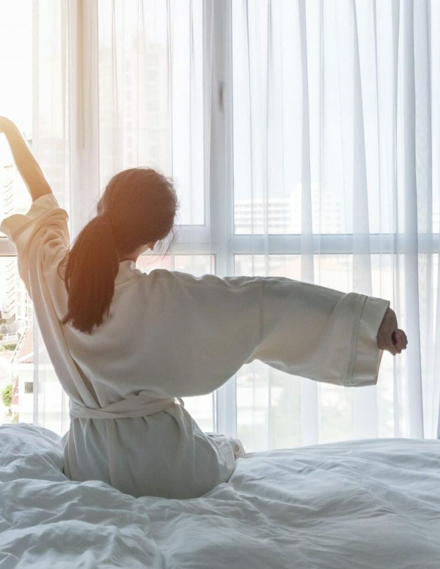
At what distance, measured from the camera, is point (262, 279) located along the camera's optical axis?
136 cm

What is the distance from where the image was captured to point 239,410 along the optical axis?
8.35 ft

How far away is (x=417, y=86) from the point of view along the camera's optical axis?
2.55 meters

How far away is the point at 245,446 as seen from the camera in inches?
100

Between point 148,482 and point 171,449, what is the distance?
8 cm

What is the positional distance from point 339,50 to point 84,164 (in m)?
1.02

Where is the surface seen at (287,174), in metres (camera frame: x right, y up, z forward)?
(0.25, 0.40, 2.53)

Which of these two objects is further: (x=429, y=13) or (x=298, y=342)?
(x=429, y=13)

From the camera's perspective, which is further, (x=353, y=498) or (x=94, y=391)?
(x=94, y=391)

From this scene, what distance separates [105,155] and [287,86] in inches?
28.1

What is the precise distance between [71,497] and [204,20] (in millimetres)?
1859

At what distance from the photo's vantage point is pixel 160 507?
1.23 metres

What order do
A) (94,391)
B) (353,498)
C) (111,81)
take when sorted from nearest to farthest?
(353,498) → (94,391) → (111,81)

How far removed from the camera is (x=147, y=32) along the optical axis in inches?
97.3

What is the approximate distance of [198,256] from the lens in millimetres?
2526

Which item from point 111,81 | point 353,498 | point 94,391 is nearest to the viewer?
point 353,498

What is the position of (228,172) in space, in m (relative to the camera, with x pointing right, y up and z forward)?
(0.03, 0.41, 2.52)

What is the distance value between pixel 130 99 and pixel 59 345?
1288 millimetres

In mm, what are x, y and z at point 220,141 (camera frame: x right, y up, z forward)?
(1, 522, 2517)

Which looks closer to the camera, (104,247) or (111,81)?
(104,247)

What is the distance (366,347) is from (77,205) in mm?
1469

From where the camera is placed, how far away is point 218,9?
2471 millimetres

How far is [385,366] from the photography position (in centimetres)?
258
